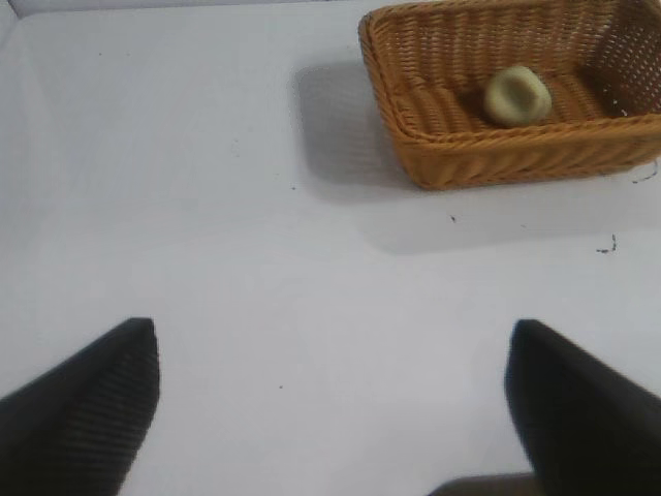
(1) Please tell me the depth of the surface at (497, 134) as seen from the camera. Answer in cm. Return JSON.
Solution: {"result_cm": 36.7}
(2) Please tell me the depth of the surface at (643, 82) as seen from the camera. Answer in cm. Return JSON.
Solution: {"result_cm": 45.8}
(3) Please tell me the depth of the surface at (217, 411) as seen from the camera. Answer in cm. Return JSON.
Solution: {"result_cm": 33.2}
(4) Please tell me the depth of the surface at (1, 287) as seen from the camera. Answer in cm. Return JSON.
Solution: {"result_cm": 38.9}
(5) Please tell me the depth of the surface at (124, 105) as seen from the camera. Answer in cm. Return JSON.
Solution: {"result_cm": 50.6}
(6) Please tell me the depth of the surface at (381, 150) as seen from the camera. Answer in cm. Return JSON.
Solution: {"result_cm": 46.6}
